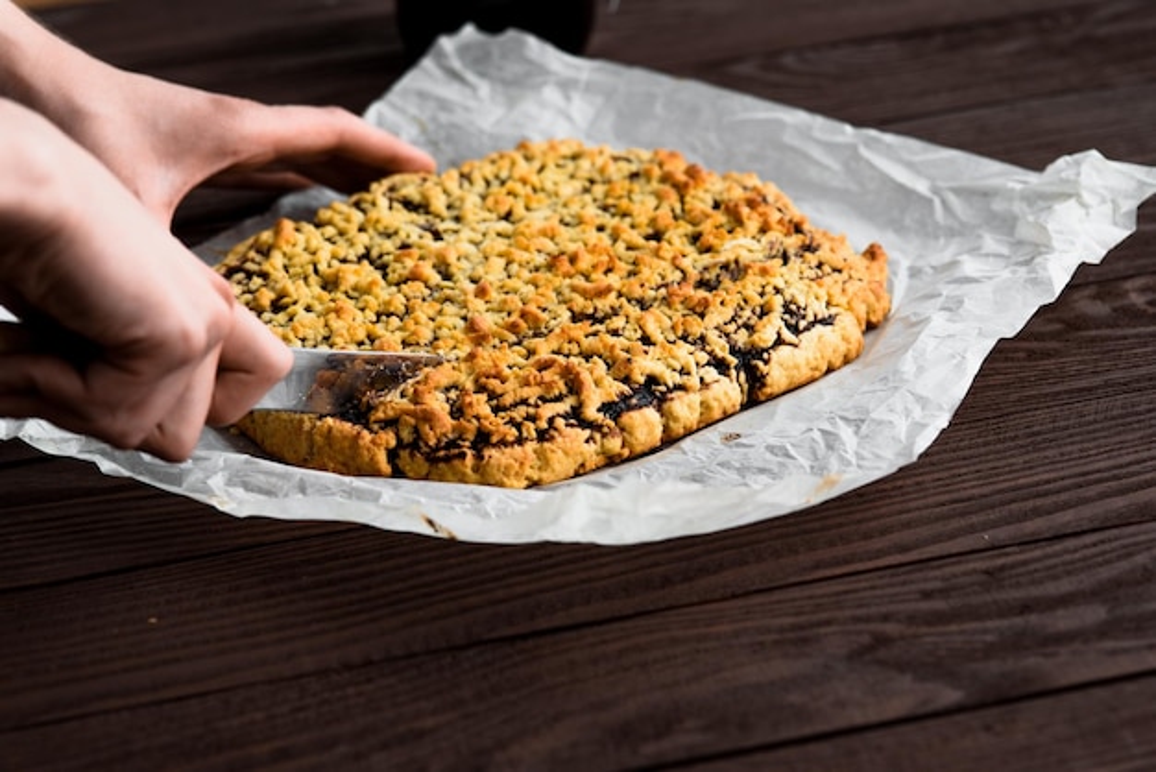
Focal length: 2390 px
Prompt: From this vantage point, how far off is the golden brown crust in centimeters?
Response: 96.0

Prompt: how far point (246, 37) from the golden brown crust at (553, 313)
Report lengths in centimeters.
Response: 43.6

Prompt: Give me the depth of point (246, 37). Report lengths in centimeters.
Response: 132.5

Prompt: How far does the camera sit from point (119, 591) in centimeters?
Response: 85.9

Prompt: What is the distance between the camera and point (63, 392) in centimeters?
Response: 79.9

